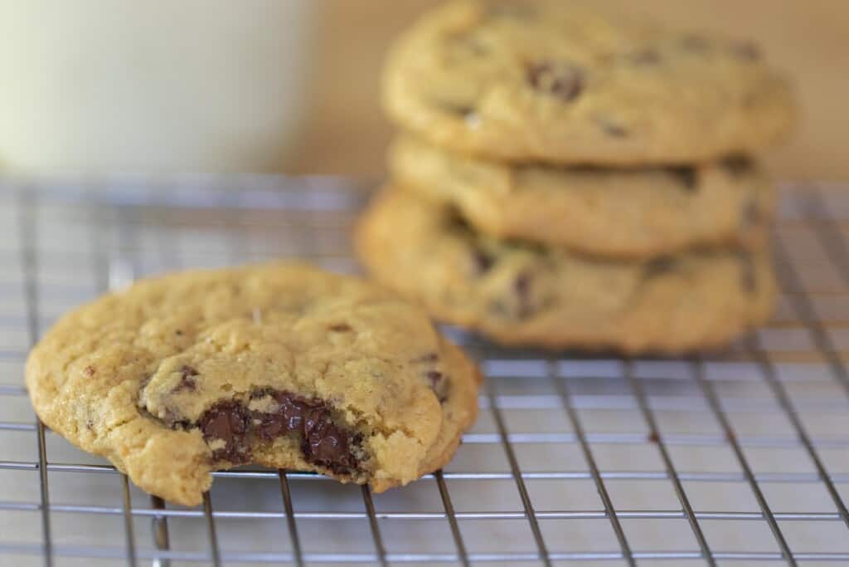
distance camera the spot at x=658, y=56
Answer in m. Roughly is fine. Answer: Roughly 0.39 m from the viewpoint.
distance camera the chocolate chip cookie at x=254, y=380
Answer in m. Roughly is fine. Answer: Roughly 0.30 m from the viewpoint.
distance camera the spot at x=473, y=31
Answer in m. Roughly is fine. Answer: Roughly 0.39 m from the viewpoint.
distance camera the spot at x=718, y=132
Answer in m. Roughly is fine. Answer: Roughly 0.37 m from the viewpoint.
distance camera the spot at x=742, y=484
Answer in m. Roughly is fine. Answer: Roughly 0.33 m from the viewpoint.
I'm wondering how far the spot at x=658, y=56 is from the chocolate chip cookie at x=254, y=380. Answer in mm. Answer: They're about 131 mm apart.
